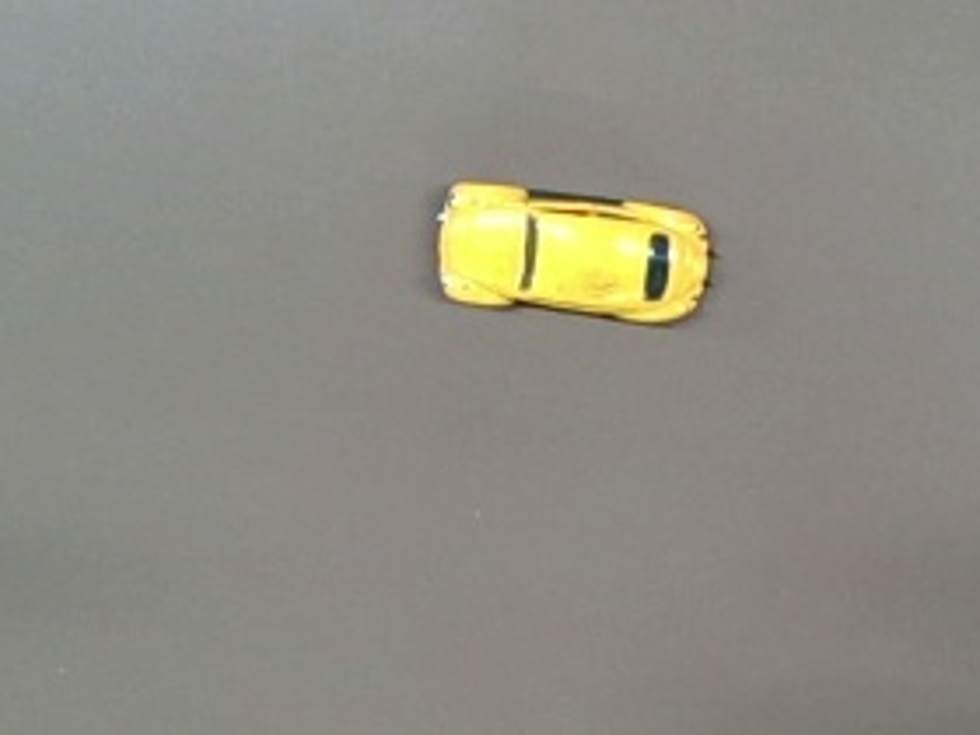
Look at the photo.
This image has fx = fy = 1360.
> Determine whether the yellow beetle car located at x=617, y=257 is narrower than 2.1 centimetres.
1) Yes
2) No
2
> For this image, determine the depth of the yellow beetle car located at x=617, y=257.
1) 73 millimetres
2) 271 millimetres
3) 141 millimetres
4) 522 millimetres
4
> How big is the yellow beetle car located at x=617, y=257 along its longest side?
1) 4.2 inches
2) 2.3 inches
1
